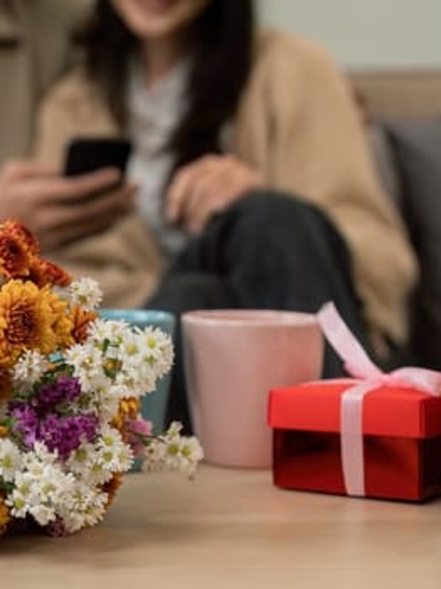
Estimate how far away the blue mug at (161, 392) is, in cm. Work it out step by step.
Endpoints: (107, 309), (159, 432)
Actual span ≈ 10.1 cm
Span in the image = √((159 - 107)² + (432 - 309)²) = 134 px
Focal length ≈ 1360 px
Distance from the camera = focal length × actual span / span in the image = 1360 × 10.1 / 134 = 102.5 cm
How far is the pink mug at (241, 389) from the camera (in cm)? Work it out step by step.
Endpoints: (252, 310), (252, 469)
Actual span ≈ 12.1 cm
Span in the image = 469 - 310 = 159 px
Distance from the camera = focal length × actual span / span in the image = 1360 × 12.1 / 159 = 103.5 cm
